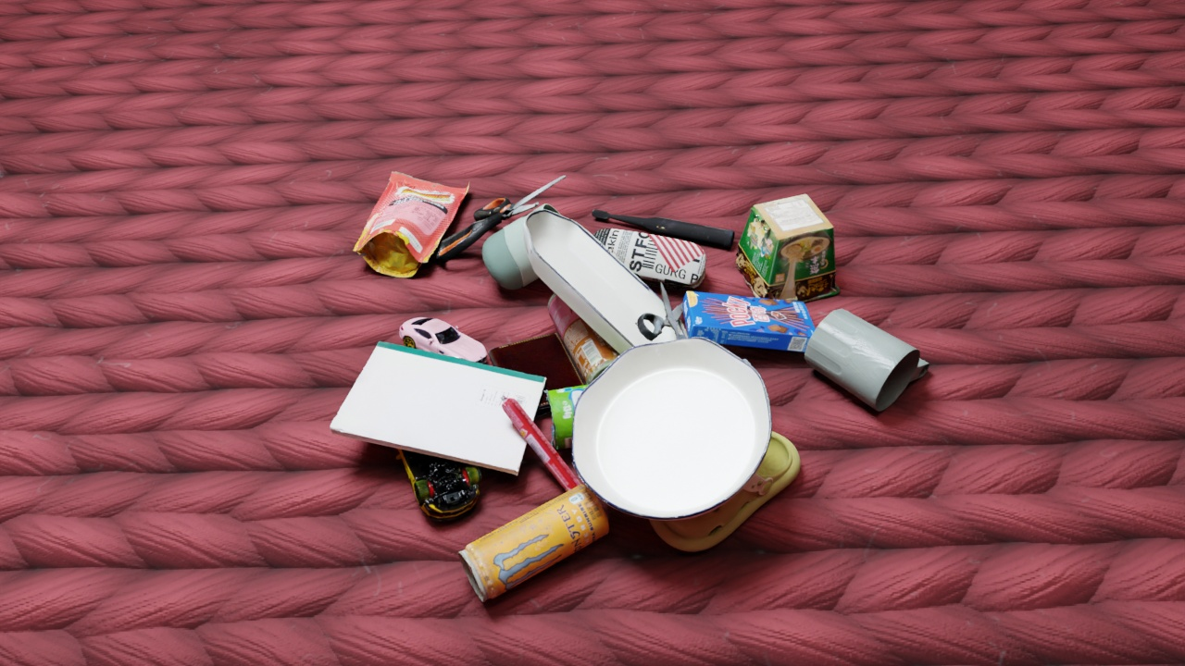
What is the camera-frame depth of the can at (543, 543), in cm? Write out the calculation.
Opposite edges: (468, 577), (603, 506)
Physical span parallel to the image plane ≈ 15.3 cm
Apparent span = √((603 − 468)² + (577 − 506)²) = 153 px
Focal length ≈ 850 px
Depth = focal length × physical span ÷ apparent span = 850 × 15.3 ÷ 153 = 85.0 cm
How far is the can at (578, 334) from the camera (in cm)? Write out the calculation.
Opposite edges: (548, 300), (610, 362)
Physical span parallel to the image plane ≈ 10.9 cm
Apparent span = √((610 − 548)² + (362 − 300)²) = 88 px
Depth = focal length × physical span ÷ apparent span = 850 × 10.9 ÷ 88 = 105.3 cm
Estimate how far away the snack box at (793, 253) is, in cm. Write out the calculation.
Opposite edges: (790, 196), (790, 300)
Physical span parallel to the image plane ≈ 13.8 cm
Apparent span = 300 − 196 = 104 px
Depth = focal length × physical span ÷ apparent span = 850 × 13.8 ÷ 104 = 112.8 cm
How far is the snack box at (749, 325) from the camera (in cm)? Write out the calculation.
Opposite edges: (683, 315), (814, 328)
Physical span parallel to the image plane ≈ 16.4 cm
Apparent span = √((814 − 683)² + (328 − 315)²) = 132 px
Depth = focal length × physical span ÷ apparent span = 850 × 16.4 ÷ 132 = 105.6 cm
